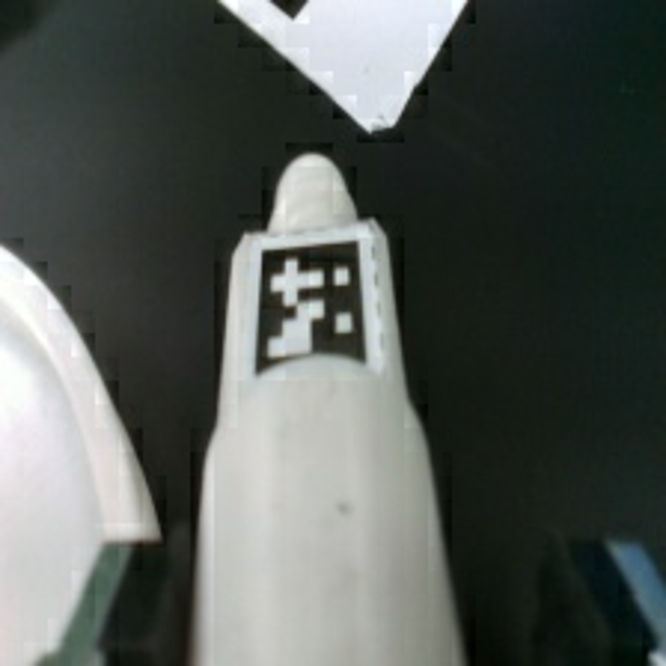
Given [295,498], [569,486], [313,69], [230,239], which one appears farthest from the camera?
[313,69]

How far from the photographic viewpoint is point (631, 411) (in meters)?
0.12

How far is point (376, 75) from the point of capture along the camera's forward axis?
0.16m

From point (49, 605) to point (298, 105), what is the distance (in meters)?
0.11

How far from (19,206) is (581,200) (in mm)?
171

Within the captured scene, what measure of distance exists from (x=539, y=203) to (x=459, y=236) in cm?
2.5

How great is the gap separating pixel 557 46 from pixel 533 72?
0.041 feet

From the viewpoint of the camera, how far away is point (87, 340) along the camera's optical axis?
0.424 feet

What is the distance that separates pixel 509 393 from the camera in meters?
0.12

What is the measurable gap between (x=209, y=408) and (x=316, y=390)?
5.4 cm

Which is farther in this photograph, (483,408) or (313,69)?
(313,69)

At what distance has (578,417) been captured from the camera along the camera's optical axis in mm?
115

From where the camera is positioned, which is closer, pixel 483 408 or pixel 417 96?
pixel 483 408

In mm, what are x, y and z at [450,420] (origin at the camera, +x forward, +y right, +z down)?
(116, 28, 13)

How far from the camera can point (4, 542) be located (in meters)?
0.11

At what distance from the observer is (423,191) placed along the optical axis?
142mm

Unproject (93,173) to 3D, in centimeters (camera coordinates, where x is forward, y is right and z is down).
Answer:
(15.1, -7.8, -2.8)

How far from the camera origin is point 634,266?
0.13 metres

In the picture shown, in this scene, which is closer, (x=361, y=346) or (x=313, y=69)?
(x=361, y=346)

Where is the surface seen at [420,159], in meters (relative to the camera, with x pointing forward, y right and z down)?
(0.147, 0.026, -0.030)

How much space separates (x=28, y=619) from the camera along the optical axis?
0.333 ft

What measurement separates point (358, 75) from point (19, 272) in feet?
0.34

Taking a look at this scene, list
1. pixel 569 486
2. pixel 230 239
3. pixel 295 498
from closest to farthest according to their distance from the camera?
pixel 295 498 → pixel 569 486 → pixel 230 239
